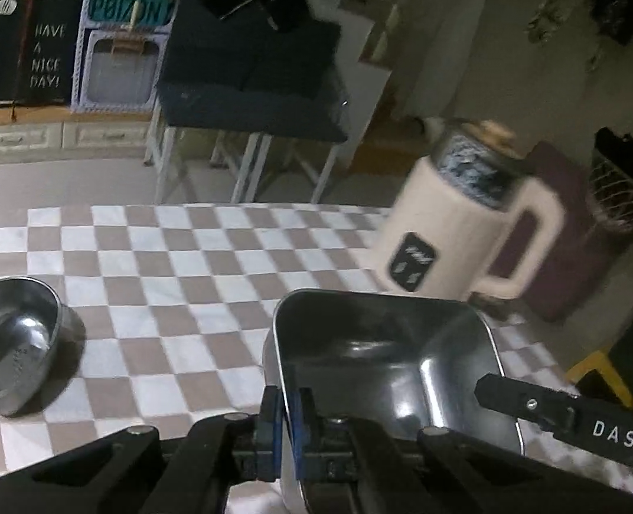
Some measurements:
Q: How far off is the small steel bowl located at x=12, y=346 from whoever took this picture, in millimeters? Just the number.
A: 303
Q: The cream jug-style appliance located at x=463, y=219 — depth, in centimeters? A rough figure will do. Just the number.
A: 47
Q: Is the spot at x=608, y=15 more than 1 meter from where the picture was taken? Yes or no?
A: yes
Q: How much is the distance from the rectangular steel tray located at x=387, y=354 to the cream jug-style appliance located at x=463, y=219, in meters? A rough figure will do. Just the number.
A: 0.29
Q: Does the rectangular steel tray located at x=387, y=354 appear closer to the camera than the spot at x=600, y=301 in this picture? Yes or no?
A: yes
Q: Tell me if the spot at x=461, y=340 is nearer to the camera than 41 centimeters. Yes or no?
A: yes
